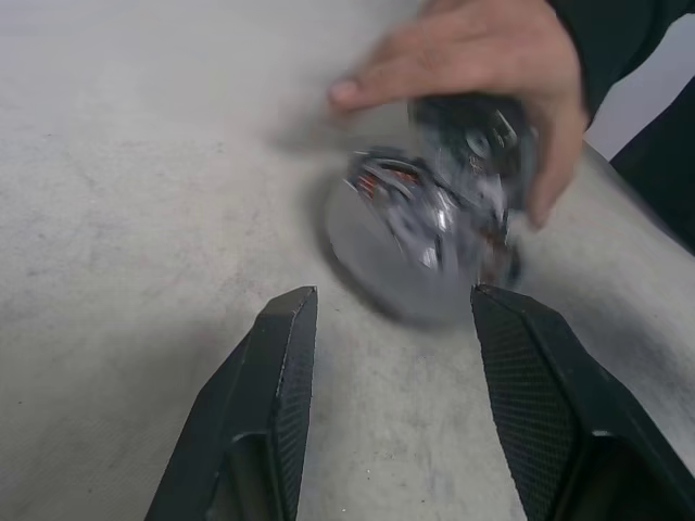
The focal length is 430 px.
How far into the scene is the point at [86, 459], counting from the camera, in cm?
Around 10.3 centimeters.
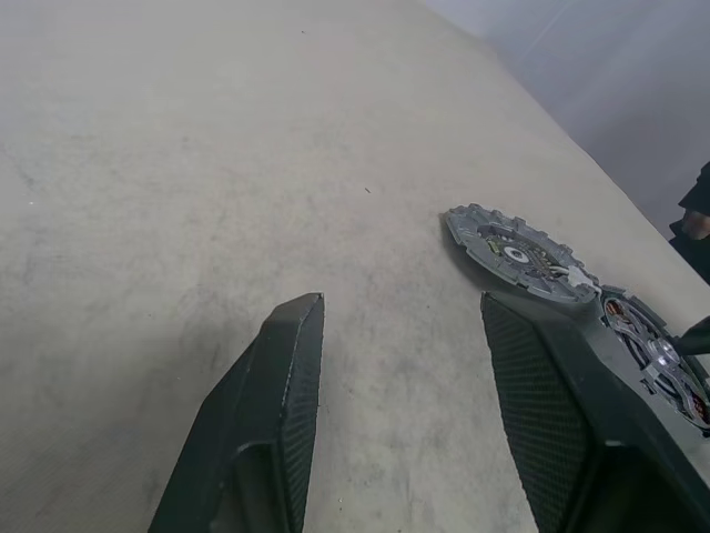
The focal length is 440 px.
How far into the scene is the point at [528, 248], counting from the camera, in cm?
Around 24.6 centimeters.
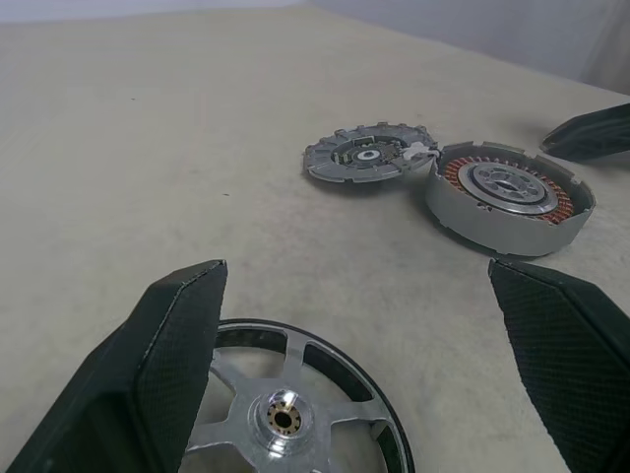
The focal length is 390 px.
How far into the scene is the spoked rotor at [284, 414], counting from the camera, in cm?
Around 10.5 centimeters.
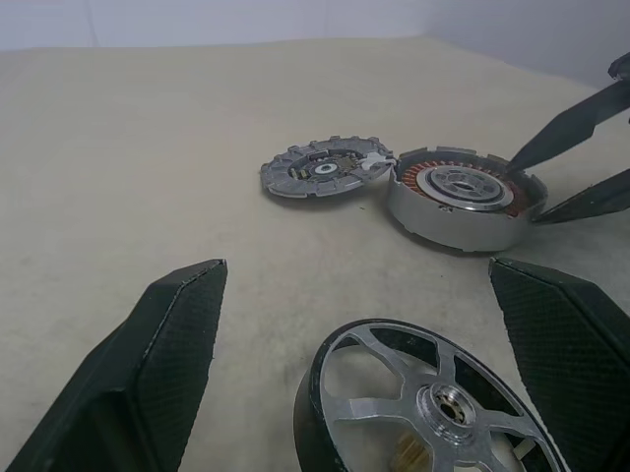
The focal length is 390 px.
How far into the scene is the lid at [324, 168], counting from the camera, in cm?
Around 27.1 centimeters.
